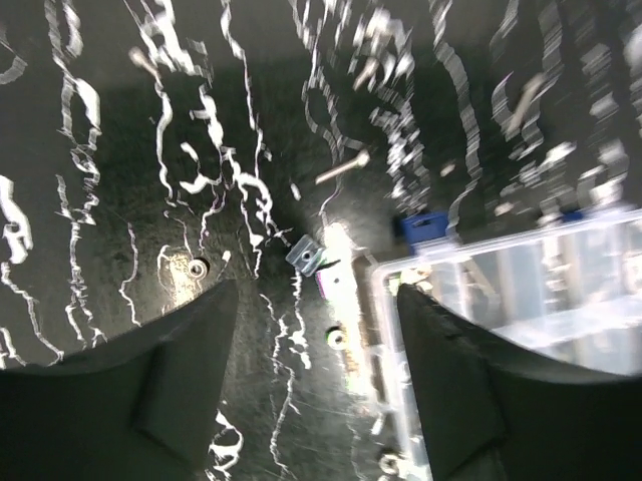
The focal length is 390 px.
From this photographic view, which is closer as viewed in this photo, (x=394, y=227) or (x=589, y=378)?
(x=589, y=378)

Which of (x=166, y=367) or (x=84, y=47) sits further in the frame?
(x=84, y=47)

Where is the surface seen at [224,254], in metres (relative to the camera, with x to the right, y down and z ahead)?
(-0.062, 0.006, 0.246)

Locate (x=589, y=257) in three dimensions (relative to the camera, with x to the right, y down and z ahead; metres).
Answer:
(0.193, 0.009, 0.279)

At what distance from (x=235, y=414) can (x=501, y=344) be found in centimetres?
21.2

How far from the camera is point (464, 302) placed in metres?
0.27

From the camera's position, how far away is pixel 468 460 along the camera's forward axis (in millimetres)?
79

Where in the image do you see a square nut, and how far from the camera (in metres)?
(304, 257), 0.248 metres

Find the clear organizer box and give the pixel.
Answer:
(522, 271)

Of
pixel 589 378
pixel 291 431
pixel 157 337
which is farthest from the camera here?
pixel 291 431

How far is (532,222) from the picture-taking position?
27.1 centimetres

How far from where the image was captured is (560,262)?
0.907ft

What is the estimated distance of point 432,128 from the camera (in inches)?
10.12

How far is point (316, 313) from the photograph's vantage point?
10.11 inches

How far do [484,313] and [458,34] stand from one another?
0.617 ft

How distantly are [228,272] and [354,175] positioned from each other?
101mm

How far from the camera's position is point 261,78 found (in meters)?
0.24

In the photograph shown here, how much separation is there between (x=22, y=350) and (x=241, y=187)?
0.17m

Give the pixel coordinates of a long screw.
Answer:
[341,167]

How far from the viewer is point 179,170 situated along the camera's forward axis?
0.784 feet
